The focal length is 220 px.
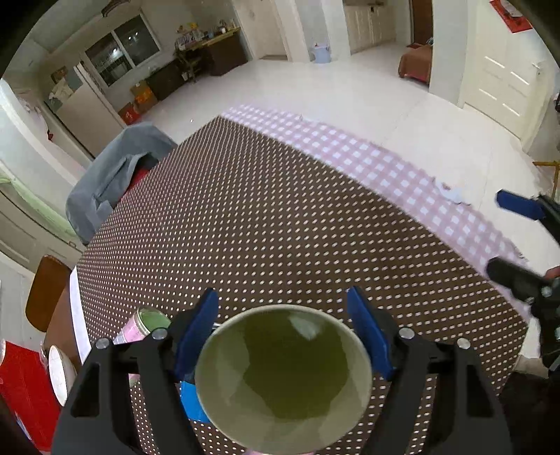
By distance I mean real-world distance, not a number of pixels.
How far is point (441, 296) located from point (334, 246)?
0.502 feet

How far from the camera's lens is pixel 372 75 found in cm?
175.4

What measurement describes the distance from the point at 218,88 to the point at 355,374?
3278 mm

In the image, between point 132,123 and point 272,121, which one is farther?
point 132,123

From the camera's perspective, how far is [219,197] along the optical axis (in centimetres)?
35.2

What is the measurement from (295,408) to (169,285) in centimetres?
27.8

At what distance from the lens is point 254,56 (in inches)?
105.62

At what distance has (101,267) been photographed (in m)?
0.366

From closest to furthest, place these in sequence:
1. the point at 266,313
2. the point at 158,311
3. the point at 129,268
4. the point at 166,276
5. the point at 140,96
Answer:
the point at 266,313, the point at 158,311, the point at 166,276, the point at 129,268, the point at 140,96

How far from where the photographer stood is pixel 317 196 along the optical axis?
30.4 centimetres

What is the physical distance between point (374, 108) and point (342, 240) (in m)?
1.735

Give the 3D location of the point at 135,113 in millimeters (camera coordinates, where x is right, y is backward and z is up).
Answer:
(-2748, -2898, 2300)

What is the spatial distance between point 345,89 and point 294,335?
2245mm

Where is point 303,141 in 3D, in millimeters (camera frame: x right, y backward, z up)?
(41, -369, 172)

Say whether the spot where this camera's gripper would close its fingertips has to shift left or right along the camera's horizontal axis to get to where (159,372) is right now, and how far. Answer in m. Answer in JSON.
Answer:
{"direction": "left", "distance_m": 0.039}

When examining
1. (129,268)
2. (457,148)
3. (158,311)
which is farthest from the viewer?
(457,148)

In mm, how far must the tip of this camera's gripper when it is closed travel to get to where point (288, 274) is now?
133

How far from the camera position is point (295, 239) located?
0.922 ft

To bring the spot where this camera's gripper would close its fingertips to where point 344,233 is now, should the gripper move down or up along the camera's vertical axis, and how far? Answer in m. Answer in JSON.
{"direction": "up", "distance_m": 0.036}

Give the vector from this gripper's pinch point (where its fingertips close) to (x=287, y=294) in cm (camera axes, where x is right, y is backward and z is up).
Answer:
(0.8, -11.9, -3.6)

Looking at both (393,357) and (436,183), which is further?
(436,183)

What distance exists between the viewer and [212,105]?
2116mm

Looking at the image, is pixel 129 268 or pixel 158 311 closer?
pixel 158 311

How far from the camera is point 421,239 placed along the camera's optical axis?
9.19 inches

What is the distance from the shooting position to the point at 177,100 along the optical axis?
2.668 m

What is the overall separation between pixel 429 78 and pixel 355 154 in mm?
2189

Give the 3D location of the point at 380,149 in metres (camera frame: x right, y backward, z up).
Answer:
(0.169, -0.319, 0.145)
